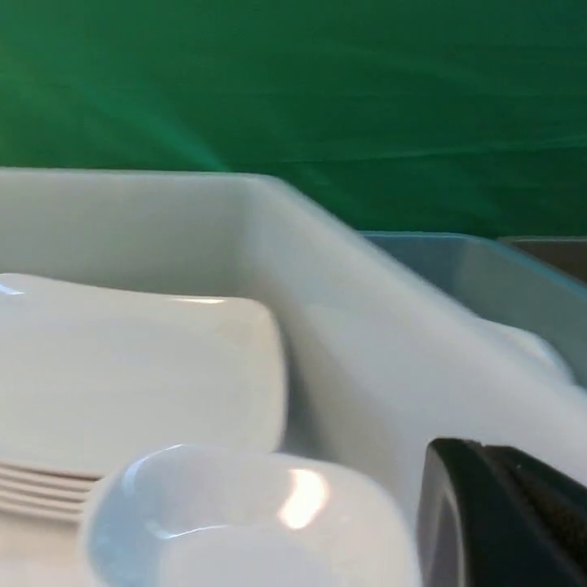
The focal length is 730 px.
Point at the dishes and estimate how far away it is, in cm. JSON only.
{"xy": [242, 522], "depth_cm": 32.0}
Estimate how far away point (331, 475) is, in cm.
32.4
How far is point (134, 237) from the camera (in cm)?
59.7
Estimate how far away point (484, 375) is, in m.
0.332
